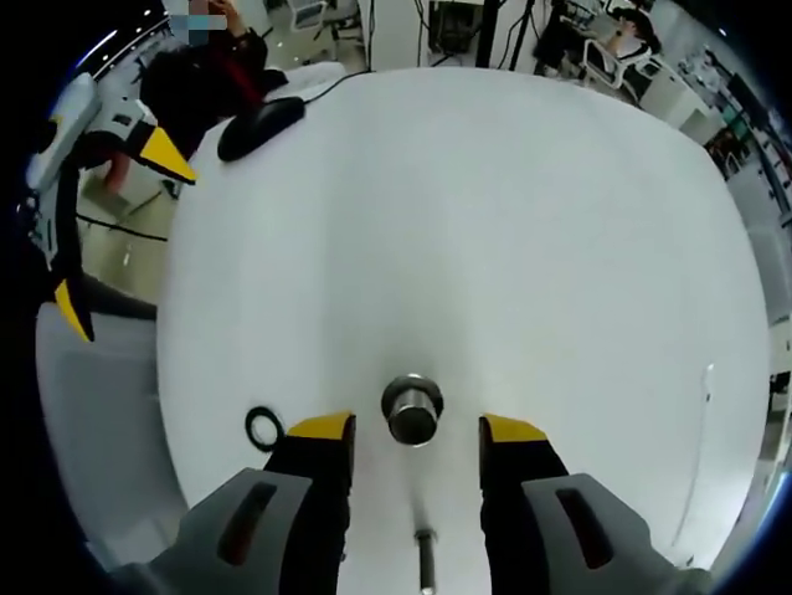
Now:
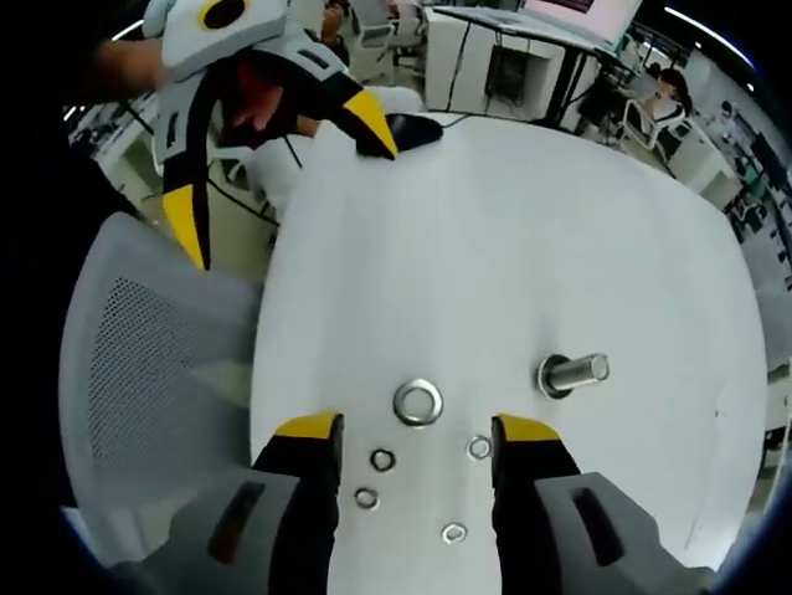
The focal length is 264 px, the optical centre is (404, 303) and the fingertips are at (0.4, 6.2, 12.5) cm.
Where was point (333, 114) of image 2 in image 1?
[142, 161]
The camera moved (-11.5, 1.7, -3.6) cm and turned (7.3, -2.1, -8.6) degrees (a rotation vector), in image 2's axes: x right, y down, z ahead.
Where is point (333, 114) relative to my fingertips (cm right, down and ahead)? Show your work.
In image 1: (142, 161)
Lens distortion: too large to triangulate
Depth by eye ≈ 13.2 cm
Right of the camera ≈ -4.5 cm
Down from the camera ≈ -11.9 cm
From the fingertips = (right, down, depth) - fingertips = (-4.5, -11.9, 13.2) - (0.4, 6.2, 12.5) = (-4.9, -18.1, 0.7) cm
Would the fingertips close on that exact spot? no
